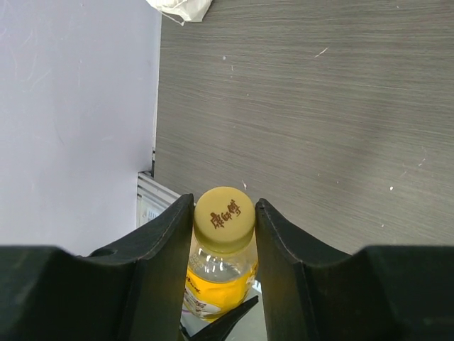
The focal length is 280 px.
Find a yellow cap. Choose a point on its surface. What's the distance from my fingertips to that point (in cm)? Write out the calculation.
Where the fingertips would meet: at (222, 203), depth ≈ 14.9 cm
Yellow cap: at (224, 212), depth ≈ 13.0 cm
Ahead = object depth − fingertip depth = 13.0 − 14.9 = -1.9 cm
Right of the fingertips ≈ 0.1 cm
Down from the fingertips ≈ 0.2 cm
Straight-line distance = √(ahead² + right² + down²) = √((-1.9)² + 0.1² + 0.2²) = 1.9 cm
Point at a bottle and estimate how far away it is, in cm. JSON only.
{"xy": [223, 256], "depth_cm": 13.5}
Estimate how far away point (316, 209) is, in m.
0.501
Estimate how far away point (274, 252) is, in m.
0.087
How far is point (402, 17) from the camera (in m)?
0.373
